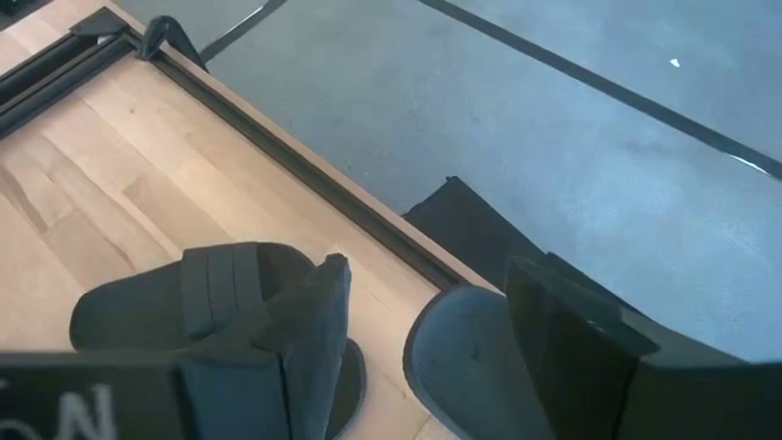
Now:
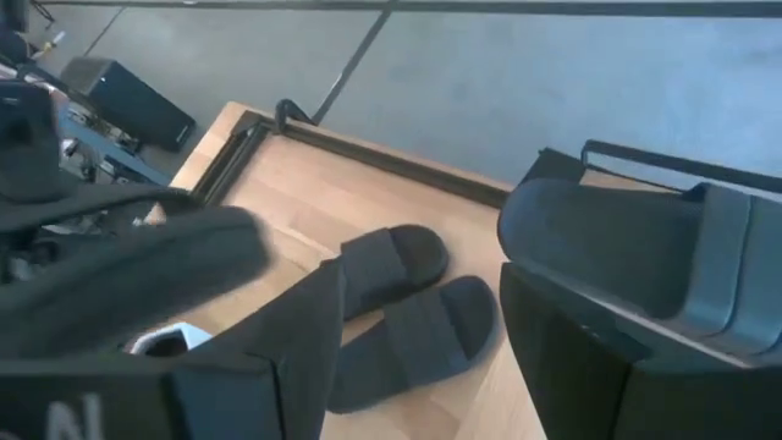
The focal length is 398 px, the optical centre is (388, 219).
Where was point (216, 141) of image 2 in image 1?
[46, 31]
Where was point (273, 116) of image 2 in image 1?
[142, 32]
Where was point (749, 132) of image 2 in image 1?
[611, 210]
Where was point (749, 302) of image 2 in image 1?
out of view
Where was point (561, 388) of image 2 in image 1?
on the gripper
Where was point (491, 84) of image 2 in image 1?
[415, 84]
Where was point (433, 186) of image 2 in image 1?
[329, 202]
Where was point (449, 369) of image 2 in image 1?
out of view
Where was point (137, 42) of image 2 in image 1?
out of view
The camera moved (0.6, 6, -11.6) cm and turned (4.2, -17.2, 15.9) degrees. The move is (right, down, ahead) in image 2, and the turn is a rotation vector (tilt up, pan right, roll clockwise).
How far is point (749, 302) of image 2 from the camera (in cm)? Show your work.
Same point in image 1: out of view, so can't triangulate
Depth by eye ≈ 20.7 cm
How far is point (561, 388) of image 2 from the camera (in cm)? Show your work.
Same point in image 1: it moves with the camera, so can't triangulate
Depth by eye ≈ 7.8 cm
